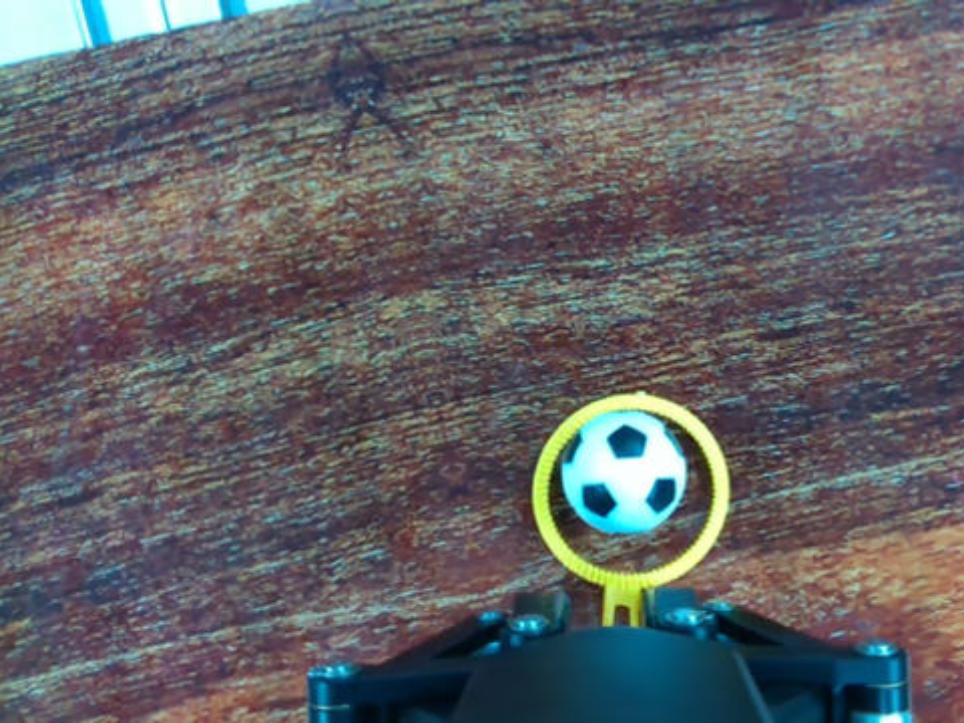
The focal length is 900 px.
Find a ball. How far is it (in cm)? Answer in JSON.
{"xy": [621, 458], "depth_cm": 24.0}
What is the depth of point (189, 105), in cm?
26.0
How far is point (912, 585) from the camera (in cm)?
28.0
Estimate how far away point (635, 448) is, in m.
0.241
